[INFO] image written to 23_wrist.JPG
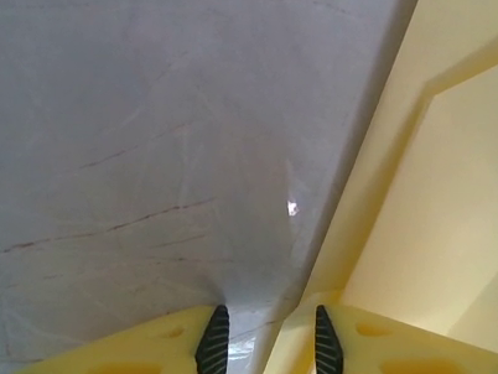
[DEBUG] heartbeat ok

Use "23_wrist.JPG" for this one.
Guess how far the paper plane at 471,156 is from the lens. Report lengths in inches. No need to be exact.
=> 4 inches.
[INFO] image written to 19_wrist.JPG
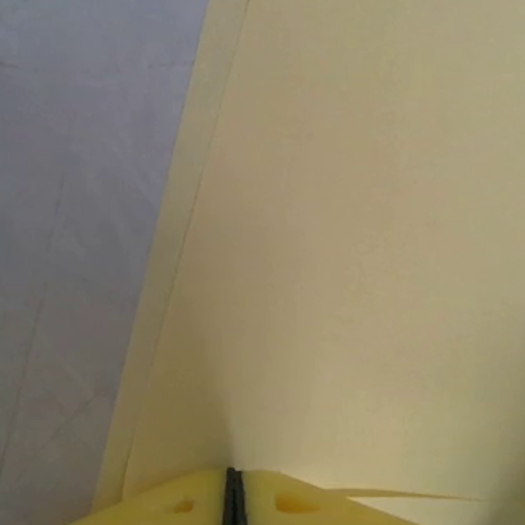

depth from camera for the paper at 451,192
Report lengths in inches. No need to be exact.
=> 4 inches.
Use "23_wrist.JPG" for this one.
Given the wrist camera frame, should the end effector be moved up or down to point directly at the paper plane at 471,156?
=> Up.
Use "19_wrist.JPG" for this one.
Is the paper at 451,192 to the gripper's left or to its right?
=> Right.
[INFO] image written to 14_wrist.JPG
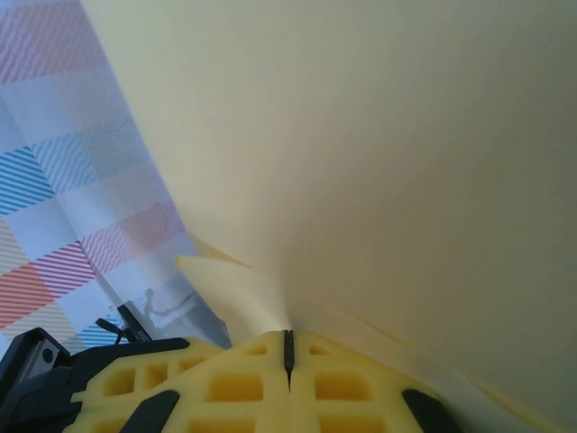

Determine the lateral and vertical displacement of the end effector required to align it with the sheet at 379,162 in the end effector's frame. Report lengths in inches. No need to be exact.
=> Right by 0 inches, then up by 2 inches.
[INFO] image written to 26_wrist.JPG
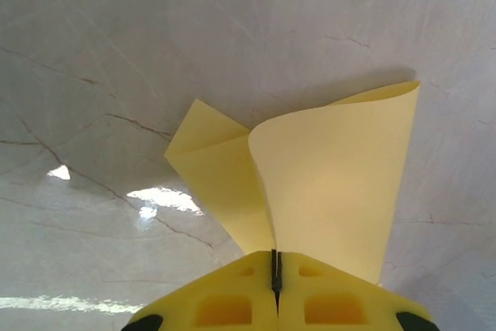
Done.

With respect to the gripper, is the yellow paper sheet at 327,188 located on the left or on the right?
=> Right.
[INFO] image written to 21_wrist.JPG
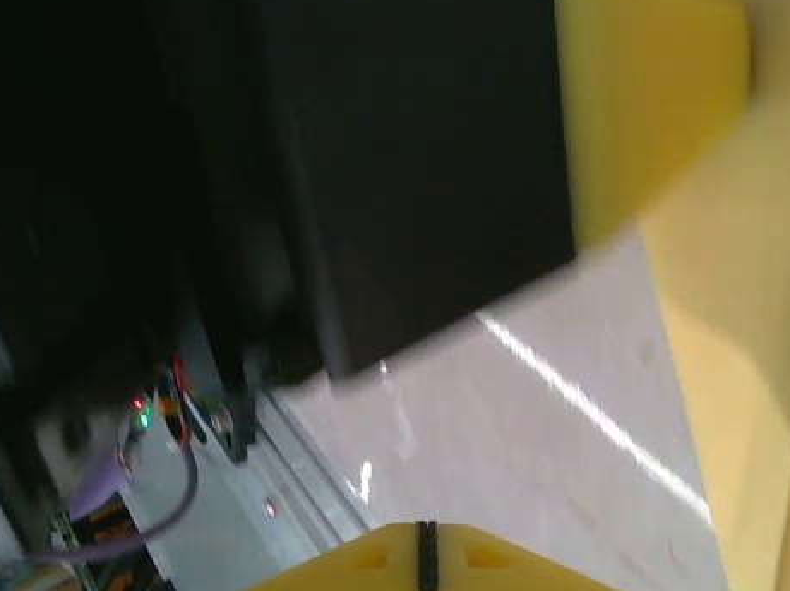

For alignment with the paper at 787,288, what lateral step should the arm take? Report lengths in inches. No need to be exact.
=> Right by 2 inches.
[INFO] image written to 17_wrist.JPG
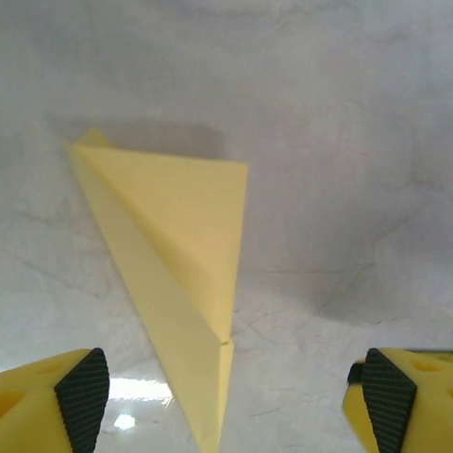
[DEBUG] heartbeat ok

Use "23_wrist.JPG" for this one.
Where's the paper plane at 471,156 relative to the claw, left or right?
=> Right.
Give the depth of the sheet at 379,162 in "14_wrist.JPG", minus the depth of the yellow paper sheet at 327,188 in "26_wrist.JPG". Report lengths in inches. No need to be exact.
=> -3 inches.
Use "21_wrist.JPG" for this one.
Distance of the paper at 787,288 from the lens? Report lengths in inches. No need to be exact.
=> 4 inches.
